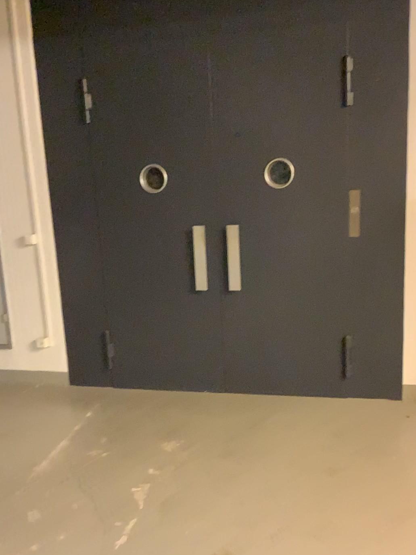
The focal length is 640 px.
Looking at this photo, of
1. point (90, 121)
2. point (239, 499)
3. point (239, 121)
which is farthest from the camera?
point (90, 121)

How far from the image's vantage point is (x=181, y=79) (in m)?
4.36

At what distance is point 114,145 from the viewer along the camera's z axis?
458cm

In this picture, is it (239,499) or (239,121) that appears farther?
(239,121)

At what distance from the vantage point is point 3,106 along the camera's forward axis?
187 inches

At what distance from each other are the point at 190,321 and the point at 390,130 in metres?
1.86

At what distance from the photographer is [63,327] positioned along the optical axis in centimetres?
488

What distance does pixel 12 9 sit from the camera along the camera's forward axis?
4.62 metres

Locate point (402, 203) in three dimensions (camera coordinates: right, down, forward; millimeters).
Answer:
(1239, -472, 4084)

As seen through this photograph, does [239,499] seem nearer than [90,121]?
Yes

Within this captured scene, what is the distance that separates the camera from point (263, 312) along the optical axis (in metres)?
4.46

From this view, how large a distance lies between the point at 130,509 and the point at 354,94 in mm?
2778

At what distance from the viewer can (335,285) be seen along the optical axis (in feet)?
14.1

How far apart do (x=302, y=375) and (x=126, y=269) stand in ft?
4.83

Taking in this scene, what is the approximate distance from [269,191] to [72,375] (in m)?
2.03

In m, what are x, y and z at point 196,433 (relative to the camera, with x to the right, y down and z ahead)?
(-0.07, 0.96, 3.94)

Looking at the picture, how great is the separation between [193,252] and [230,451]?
1468mm

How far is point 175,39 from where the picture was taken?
4330 millimetres

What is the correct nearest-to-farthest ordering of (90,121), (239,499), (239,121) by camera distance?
(239,499), (239,121), (90,121)

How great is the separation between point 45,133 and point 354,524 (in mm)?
3357

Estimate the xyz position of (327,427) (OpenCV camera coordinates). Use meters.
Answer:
(0.74, 0.93, 3.93)

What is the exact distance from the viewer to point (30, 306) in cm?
500
